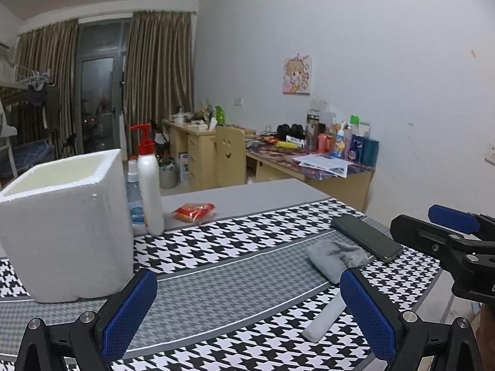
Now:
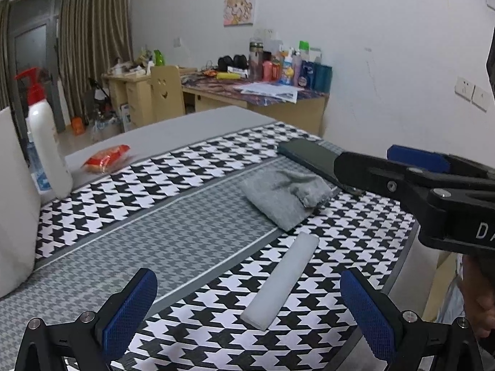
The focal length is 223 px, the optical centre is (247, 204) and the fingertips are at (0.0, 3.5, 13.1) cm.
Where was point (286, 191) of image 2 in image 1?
[336, 257]
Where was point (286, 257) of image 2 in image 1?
[332, 301]
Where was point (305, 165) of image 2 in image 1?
[351, 237]
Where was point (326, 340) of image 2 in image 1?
[353, 354]
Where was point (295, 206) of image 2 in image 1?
[341, 268]
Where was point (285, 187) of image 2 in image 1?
[336, 254]
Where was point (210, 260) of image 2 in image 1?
[282, 298]
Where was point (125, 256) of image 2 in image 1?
[219, 288]
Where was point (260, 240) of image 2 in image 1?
[316, 288]
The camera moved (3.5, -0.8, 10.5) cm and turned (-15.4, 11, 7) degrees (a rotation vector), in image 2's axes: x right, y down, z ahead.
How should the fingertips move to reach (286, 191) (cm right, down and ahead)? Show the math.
In image 1: (336, 257)
Lens distortion: small
Without the rotation = (336, 257) rotated by (15.4, -11, -7) degrees = (290, 187)
Parallax in x = 290 - 286 = 4 px, too small to triangulate
Depth by eye ≈ 24.8 cm
Right of the camera = (x - centre x) * depth / focal length = (286 - 247) * 24.8 / 223 = 4.3 cm
Down from the camera = (y - centre y) * depth / focal length = (191 - 204) * 24.8 / 223 = -1.4 cm
From the fingertips = (right, down, depth) - fingertips = (4.3, -1.4, 24.8) - (0.0, 3.5, 13.1) = (4.3, -4.9, 11.7) cm
If I closed now, would that point be between the fingertips? no
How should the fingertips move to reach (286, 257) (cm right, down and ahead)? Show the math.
In image 1: (332, 301)
Lens distortion: too large to triangulate
Depth by eye ≈ 19.0 cm
Right of the camera = (x - centre x) * depth / focal length = (286 - 247) * 19.0 / 223 = 3.3 cm
Down from the camera = (y - centre y) * depth / focal length = (257 - 204) * 19.0 / 223 = 4.5 cm
From the fingertips = (right, down, depth) - fingertips = (3.3, 4.5, 19.0) - (0.0, 3.5, 13.1) = (3.3, 1.0, 5.9) cm
If I closed now, would that point be between the fingertips? no
